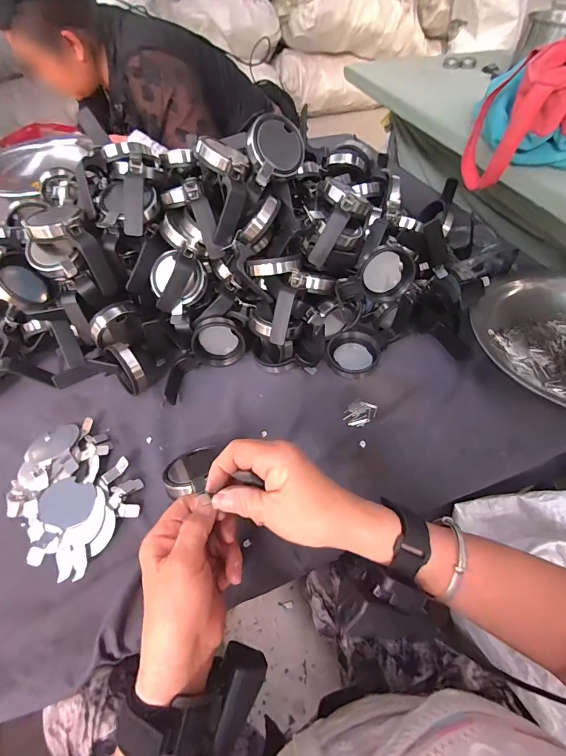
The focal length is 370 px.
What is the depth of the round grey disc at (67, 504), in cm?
40.5
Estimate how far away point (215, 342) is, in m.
0.51
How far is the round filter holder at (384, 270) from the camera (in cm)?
50.1
